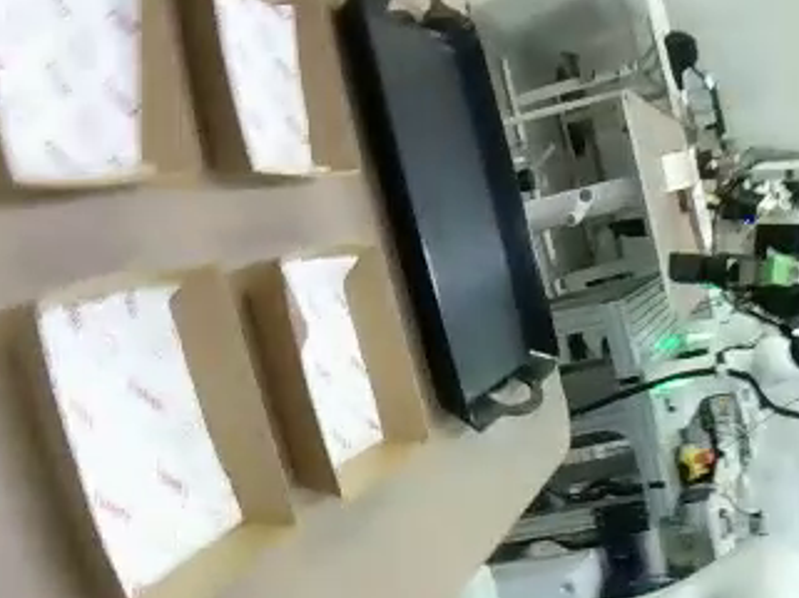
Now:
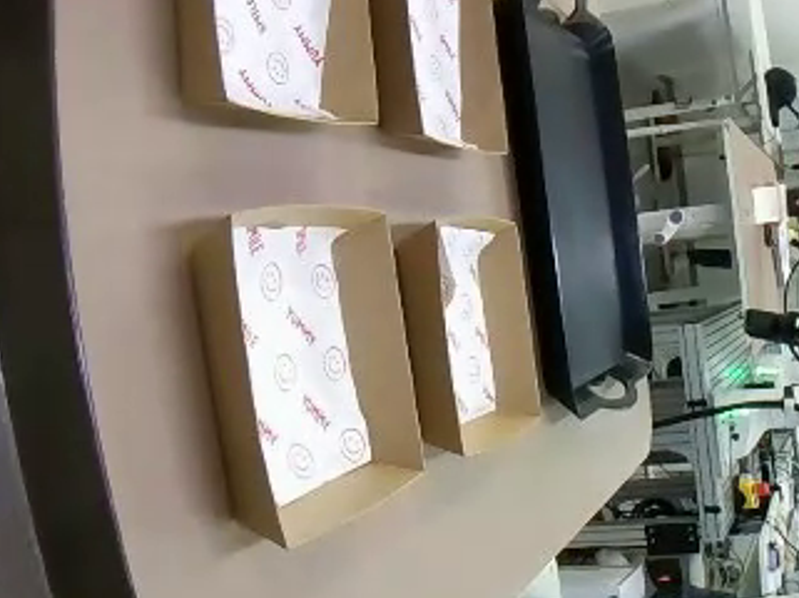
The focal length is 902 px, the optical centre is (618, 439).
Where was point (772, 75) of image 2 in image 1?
[671, 40]
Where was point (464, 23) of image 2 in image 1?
[302, 42]
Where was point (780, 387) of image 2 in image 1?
[712, 353]
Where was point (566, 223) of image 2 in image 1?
[441, 231]
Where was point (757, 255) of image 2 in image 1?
[674, 224]
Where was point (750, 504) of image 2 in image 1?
[696, 473]
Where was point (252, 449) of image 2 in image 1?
[94, 540]
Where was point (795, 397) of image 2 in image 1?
[727, 362]
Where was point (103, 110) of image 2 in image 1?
out of view
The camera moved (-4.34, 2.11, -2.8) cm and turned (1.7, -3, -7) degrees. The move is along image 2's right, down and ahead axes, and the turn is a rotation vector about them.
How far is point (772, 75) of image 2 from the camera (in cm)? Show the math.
Match in image 1: (671, 40)
Lens distortion: too large to triangulate
Estimated depth ~ 370.0 cm
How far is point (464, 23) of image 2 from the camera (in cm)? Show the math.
Match in image 1: (302, 42)
Lens distortion: too large to triangulate
Estimated depth ~ 62.5 cm
